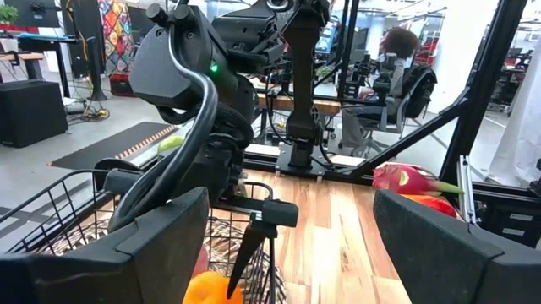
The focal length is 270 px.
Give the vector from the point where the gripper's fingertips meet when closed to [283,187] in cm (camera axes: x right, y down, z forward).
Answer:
(1.7, 5.9, 53.9)

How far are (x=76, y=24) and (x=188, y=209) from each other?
461.0 cm

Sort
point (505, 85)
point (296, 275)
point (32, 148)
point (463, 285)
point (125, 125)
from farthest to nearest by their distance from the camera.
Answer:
point (505, 85) → point (125, 125) → point (32, 148) → point (296, 275) → point (463, 285)

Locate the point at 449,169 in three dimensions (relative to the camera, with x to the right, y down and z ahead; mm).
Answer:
(414, 36, 636)

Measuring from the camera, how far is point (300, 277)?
404mm

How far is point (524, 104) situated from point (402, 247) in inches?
135.75

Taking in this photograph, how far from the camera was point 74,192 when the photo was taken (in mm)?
2027

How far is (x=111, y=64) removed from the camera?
474.2 cm

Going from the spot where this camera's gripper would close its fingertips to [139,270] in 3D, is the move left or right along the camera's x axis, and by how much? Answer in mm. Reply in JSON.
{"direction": "left", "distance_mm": 39}

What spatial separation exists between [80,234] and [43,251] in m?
0.050

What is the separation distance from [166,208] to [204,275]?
249mm

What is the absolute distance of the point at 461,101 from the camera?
58.8 cm

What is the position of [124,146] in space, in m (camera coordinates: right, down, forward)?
(-1.531, -0.079, 2.828)

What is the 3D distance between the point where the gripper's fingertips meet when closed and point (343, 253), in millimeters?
395

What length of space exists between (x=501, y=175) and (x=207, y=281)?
3.357 metres

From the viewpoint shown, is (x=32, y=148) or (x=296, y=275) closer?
(x=296, y=275)

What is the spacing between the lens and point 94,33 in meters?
3.823

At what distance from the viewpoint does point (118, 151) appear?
2713 millimetres

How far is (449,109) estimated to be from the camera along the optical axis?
0.600 meters

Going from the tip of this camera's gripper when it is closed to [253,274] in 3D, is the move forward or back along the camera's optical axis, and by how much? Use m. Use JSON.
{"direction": "forward", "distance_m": 0.285}

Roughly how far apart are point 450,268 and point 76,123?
412.9cm

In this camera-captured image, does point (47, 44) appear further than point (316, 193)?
Yes

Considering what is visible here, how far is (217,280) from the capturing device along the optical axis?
0.296 metres

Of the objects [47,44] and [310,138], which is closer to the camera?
[310,138]

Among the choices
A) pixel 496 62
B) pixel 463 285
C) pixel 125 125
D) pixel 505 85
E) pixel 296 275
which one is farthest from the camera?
pixel 505 85

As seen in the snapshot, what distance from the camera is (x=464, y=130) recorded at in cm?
60.6

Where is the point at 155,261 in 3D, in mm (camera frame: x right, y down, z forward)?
(-29, 26, 66)
